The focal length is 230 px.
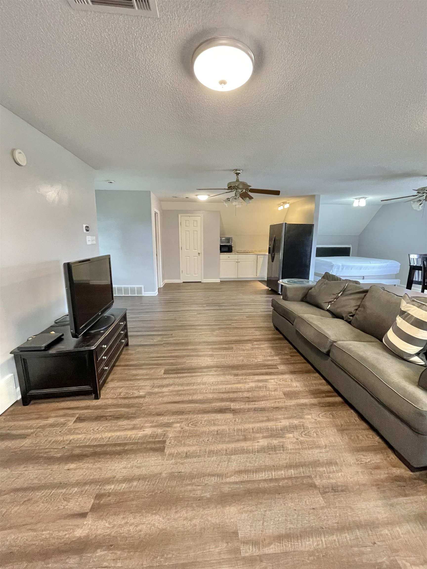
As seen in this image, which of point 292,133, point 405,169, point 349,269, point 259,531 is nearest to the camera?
point 259,531

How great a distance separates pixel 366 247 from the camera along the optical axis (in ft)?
26.4

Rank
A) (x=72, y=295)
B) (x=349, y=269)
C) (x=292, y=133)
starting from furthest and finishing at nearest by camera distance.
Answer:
(x=349, y=269)
(x=292, y=133)
(x=72, y=295)

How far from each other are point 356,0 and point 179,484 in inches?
98.3

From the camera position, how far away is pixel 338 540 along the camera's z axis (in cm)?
108

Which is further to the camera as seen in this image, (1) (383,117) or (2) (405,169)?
(2) (405,169)

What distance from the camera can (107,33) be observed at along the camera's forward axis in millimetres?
1156

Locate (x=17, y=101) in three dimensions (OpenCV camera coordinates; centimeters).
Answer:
(-147, -137, 174)

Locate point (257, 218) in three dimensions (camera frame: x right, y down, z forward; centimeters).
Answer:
(140, -209, 735)

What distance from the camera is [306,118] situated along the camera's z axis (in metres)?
1.95

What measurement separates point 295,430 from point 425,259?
3.84m

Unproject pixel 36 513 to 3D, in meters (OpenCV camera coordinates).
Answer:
(-0.90, 1.17, 1.18)

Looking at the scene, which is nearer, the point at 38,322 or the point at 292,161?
the point at 38,322

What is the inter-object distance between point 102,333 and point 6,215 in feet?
4.04

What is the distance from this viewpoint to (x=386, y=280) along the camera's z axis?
22.0 feet

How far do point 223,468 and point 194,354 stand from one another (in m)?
1.44

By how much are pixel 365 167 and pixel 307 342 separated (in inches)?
105

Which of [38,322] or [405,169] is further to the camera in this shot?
[405,169]

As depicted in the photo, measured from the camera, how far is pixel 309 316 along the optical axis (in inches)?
104

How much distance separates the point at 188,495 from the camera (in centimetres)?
126

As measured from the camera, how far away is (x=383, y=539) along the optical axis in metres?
1.09

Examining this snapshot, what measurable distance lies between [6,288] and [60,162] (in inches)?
61.8

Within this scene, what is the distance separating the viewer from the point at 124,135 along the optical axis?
2299mm
